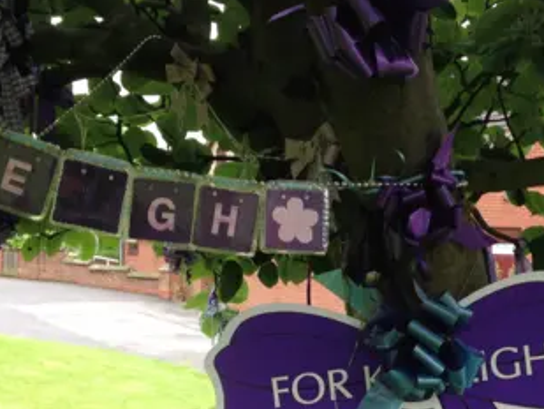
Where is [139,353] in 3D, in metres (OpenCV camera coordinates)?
(-2.05, 2.32, 13.42)

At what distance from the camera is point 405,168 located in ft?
4.47

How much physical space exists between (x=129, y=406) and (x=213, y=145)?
745 centimetres

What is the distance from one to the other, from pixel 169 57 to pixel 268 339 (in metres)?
0.73

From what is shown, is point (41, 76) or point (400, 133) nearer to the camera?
point (400, 133)

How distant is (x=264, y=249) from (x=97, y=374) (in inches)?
408

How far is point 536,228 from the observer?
7.22 ft

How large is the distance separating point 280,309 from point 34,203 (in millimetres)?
356

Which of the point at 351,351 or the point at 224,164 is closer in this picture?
the point at 351,351

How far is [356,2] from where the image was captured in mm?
1205

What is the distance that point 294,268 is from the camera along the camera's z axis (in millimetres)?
2649

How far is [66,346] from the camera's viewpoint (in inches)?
521

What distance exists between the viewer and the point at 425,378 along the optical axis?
112cm

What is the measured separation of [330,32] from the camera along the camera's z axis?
1.21 m

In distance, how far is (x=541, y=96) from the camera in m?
2.23

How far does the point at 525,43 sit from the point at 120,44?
77 centimetres

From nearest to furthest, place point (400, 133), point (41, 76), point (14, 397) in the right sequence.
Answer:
point (400, 133) → point (41, 76) → point (14, 397)

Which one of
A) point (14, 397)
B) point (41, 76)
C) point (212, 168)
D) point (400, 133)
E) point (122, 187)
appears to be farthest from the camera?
point (14, 397)

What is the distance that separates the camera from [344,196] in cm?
133

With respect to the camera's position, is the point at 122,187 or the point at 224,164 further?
the point at 224,164

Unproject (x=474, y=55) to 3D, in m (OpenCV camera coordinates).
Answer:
(0.43, -0.32, 1.85)

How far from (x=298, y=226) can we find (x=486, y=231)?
14.3 inches

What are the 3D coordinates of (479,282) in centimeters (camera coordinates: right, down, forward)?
(35, 13, 144)
